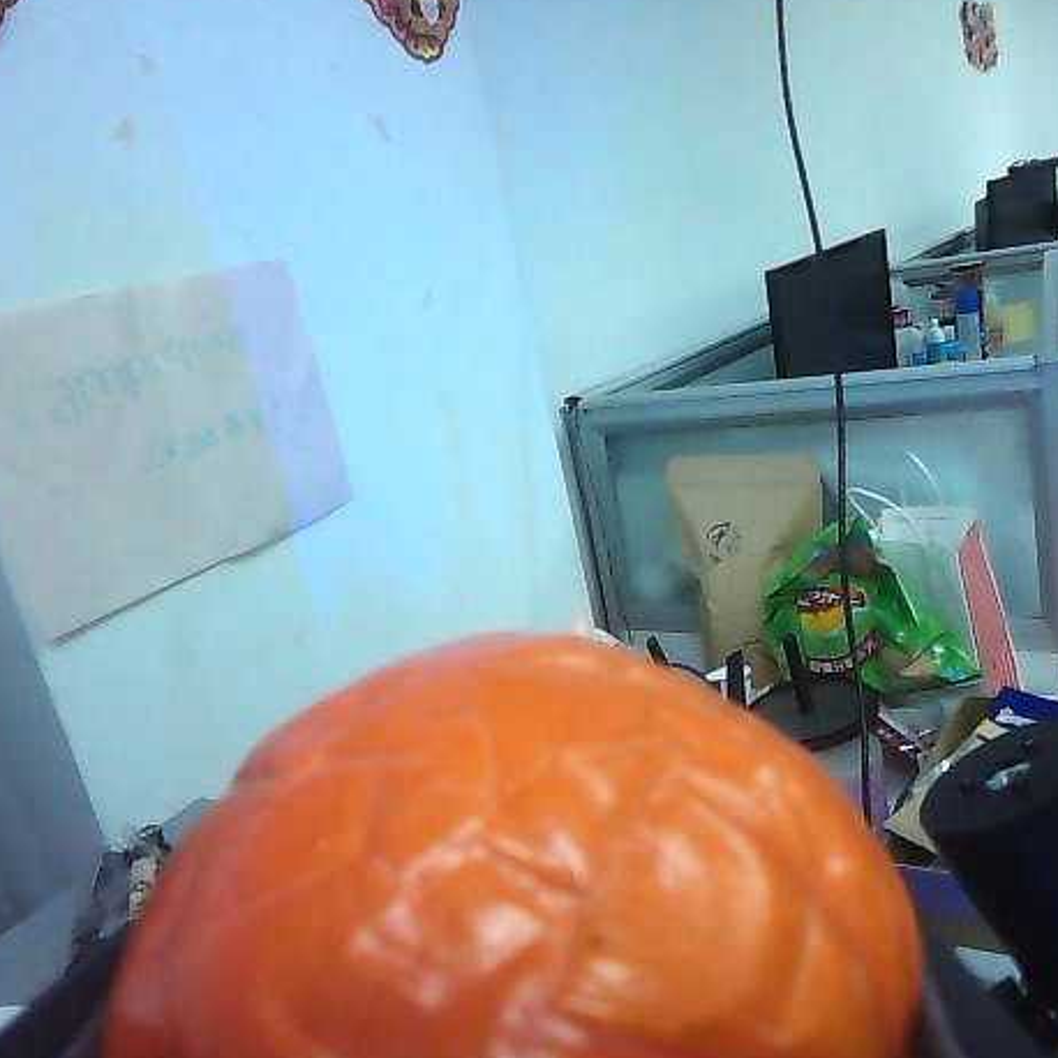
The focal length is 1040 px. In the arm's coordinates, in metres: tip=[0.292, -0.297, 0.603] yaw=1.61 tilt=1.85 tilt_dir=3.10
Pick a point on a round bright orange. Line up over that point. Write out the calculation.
Round bright orange: at (525, 878)
Where the gripper would land: (525, 942)
Gap right in the image ≈ 0.005 m
Gap up in the image ≈ -0.016 m (measured parallel to the ground, though from here the point appears above the landing spot)
Image right, in the arm's axes = (cos(yaw), sin(yaw)) = (cos(1.61), sin(1.61)) = (-0.039, 0.999)
Image up, in the arm's axes = (-sin(yaw), cos(yaw)) = (-0.999, -0.039)
Move = gap right * image right + gap up * image up = 0.005 * (-0.039, 0.999) + (-0.016) * (-0.999, -0.039) = (0.016, 0.006) m
New position = tip + move = (0.292, -0.297) + (0.016, 0.006) = (0.308, -0.291) m
Length of the move = sqrt(0.016^2 + 0.006^2) = 0.017 m
Lined up before the move (within 0.02 m)? 0.017 < 0.02, so yes
